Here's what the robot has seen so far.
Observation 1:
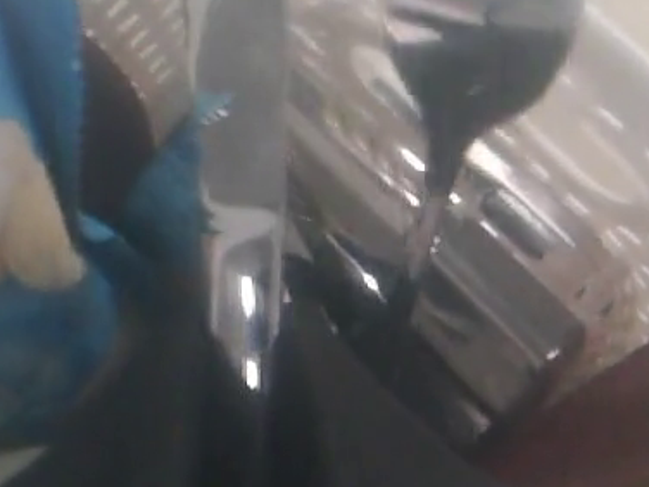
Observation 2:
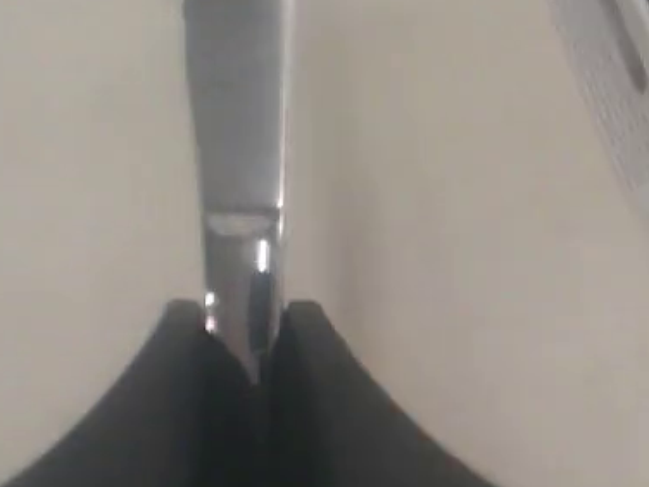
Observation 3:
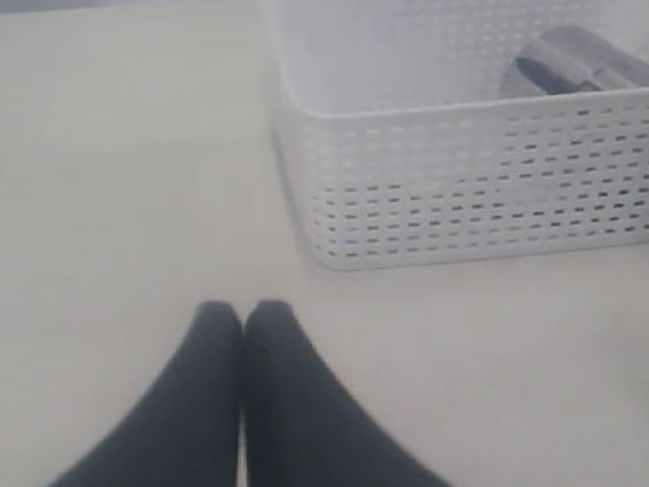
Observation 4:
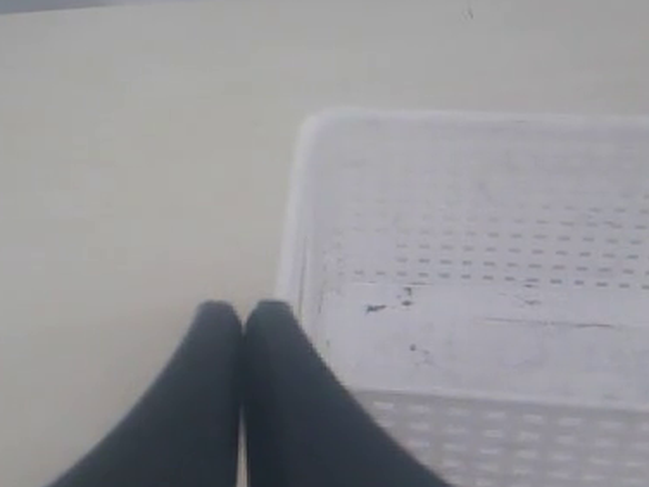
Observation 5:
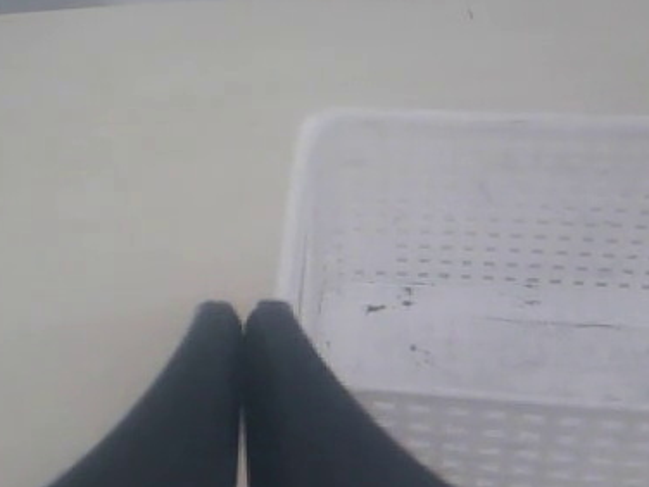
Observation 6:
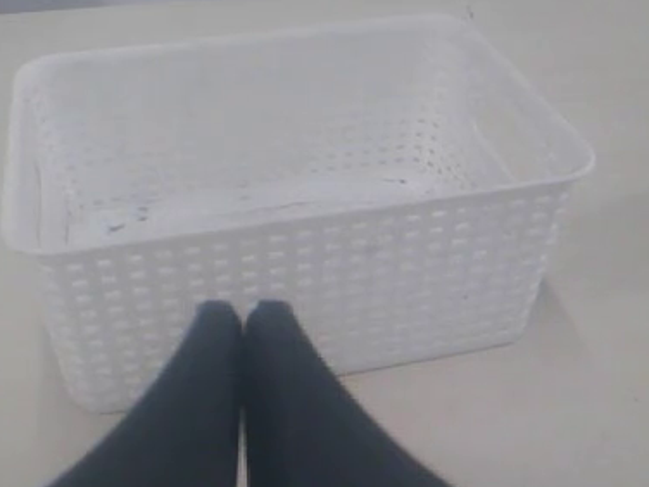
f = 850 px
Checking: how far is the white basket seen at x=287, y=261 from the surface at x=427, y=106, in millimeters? 171
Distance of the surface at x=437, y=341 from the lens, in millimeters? 357
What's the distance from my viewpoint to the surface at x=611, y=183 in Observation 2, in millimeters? 369
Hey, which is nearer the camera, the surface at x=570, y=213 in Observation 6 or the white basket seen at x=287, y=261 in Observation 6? white basket seen at x=287, y=261 in Observation 6
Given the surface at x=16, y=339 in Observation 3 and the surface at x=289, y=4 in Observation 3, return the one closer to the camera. surface at x=16, y=339 in Observation 3
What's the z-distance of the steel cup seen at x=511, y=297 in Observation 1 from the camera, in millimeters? 143
